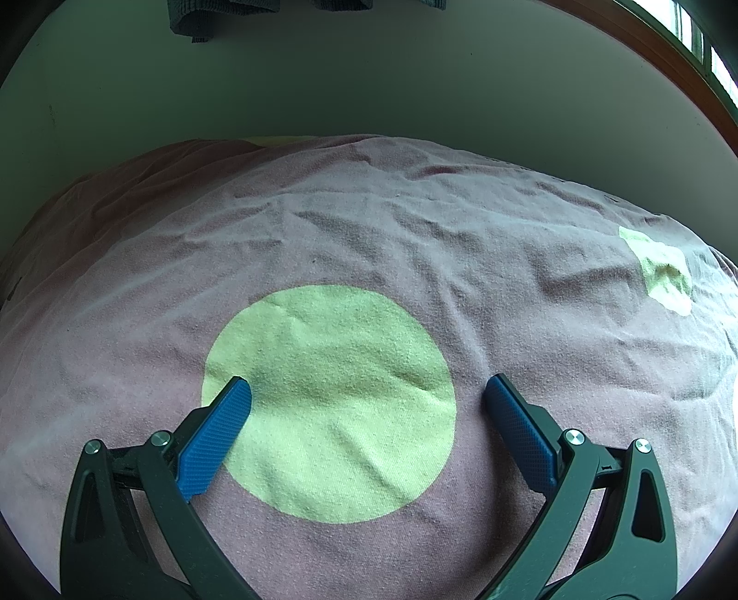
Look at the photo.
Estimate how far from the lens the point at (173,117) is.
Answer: It's 9.5 in away.
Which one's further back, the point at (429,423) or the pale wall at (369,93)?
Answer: Farther: the pale wall at (369,93)
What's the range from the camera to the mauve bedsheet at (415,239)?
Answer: Close to 5.3 in.
